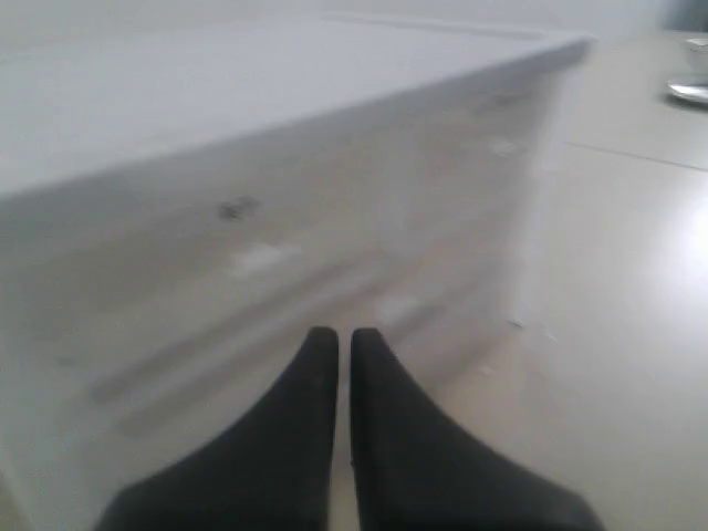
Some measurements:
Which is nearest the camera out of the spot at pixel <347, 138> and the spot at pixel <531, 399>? the spot at pixel <347, 138>
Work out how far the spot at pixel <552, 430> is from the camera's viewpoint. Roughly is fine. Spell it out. thirty-six centimetres
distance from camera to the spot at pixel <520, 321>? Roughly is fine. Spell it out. forty-six centimetres
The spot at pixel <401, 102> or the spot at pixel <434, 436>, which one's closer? the spot at pixel <434, 436>
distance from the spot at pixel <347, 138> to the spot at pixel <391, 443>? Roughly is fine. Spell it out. seventeen centimetres
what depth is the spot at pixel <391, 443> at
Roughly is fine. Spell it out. seven centimetres
